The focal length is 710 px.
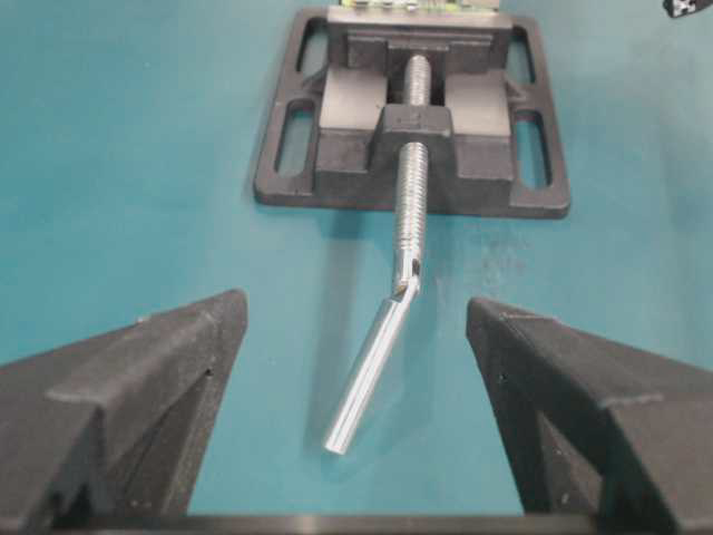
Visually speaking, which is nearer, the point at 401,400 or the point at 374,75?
the point at 401,400

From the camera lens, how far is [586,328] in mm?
324

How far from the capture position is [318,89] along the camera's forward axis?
42.9 cm

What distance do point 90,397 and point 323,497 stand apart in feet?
0.64

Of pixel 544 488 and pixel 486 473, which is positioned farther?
pixel 486 473

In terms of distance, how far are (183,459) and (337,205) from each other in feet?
0.83

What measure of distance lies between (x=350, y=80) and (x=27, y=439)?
13.47 inches

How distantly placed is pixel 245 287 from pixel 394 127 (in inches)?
4.11

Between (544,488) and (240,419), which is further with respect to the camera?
(240,419)

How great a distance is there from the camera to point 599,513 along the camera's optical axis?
12.1 cm

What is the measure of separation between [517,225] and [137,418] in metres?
0.29

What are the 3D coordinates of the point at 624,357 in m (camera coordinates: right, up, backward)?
(0.045, -0.015, -0.113)

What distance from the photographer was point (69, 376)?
0.322 ft

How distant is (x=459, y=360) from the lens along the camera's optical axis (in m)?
0.31

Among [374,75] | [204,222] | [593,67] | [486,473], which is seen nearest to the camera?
[486,473]

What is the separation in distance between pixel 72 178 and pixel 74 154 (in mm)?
22

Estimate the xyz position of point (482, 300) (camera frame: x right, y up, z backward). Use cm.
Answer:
(3.1, -0.8, -15.7)

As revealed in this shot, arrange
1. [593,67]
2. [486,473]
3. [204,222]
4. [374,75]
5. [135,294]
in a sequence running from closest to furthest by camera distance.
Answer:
1. [486,473]
2. [135,294]
3. [204,222]
4. [374,75]
5. [593,67]

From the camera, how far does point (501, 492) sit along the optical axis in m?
0.27

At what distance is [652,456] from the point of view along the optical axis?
89 mm

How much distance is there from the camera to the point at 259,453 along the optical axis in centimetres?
28.4

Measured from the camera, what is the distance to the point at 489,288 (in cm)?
33.9

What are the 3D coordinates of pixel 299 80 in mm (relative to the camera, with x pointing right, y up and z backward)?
(-28, 113, -439)
